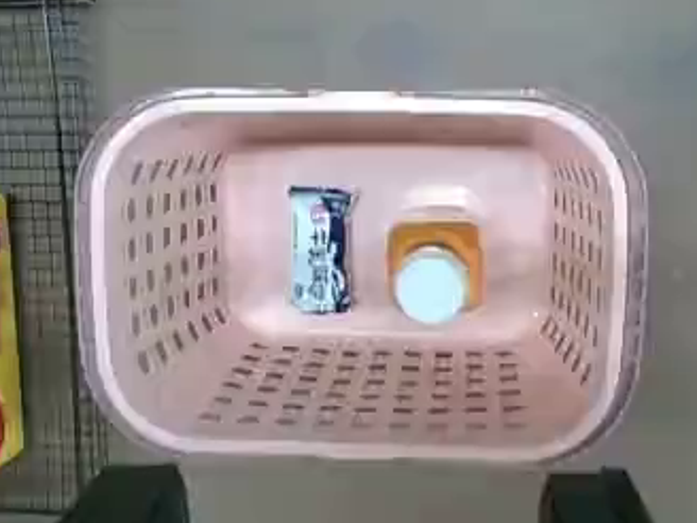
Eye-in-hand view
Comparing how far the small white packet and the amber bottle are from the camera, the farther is the small white packet.
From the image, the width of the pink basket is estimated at 8 inches.
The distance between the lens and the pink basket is 21 inches.
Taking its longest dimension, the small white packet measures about 4 inches.
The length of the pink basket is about 12 inches.
